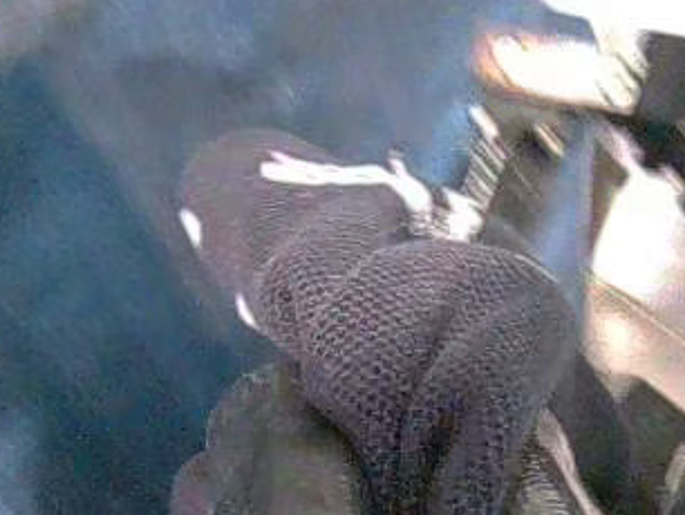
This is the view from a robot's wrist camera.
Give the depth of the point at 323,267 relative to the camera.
The camera is 8.4 cm from the point at 323,267.
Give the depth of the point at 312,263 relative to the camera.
The camera is 8.6 cm from the point at 312,263.
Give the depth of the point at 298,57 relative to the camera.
The camera is 23.8 cm from the point at 298,57.
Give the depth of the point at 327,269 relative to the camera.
The camera is 8.4 cm from the point at 327,269.
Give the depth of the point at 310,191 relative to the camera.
The camera is 11.3 cm from the point at 310,191.
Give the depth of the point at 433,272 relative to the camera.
The camera is 7.7 cm from the point at 433,272.
